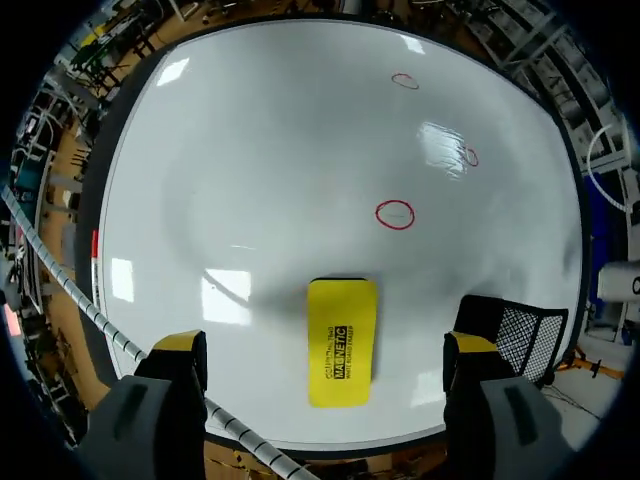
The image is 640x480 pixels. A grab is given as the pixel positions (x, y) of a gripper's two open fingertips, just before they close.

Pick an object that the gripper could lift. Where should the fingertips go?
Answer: [[294, 342], [379, 341]]

